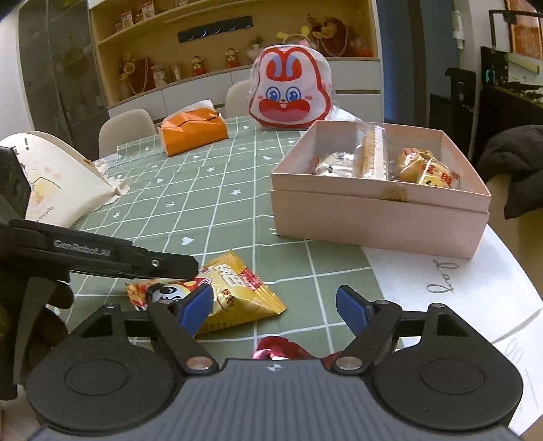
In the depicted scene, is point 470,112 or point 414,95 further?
point 414,95

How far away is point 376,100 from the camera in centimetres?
125.4

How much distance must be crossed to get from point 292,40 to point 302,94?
1100mm

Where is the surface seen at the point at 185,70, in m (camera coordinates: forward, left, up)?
(1.329, 0.585, 1.039)

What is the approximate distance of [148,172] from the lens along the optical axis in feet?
1.549

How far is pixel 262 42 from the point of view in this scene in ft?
4.132

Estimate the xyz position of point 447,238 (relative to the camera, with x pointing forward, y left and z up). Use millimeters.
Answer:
(185, -152, -8)

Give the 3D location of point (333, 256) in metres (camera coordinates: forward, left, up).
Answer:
(0.218, -0.051, -0.023)

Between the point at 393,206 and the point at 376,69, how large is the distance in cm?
140.2

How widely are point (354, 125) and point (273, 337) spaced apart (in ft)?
1.019

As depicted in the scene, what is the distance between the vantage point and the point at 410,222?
19.2cm

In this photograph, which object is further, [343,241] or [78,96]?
[78,96]

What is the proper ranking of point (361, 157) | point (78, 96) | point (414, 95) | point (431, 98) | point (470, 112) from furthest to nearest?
point (414, 95)
point (431, 98)
point (470, 112)
point (78, 96)
point (361, 157)

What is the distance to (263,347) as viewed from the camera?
14.3 centimetres

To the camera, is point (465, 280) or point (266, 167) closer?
point (465, 280)

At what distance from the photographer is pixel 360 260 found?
8.26 inches

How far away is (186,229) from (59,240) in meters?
0.183

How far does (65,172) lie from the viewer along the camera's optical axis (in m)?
0.327

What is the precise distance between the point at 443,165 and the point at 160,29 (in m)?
1.828

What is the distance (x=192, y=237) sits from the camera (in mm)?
268

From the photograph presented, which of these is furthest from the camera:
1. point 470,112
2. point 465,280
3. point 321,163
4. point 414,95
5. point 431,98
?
point 414,95

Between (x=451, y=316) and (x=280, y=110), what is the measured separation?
1.852ft

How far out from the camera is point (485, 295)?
15.3 centimetres
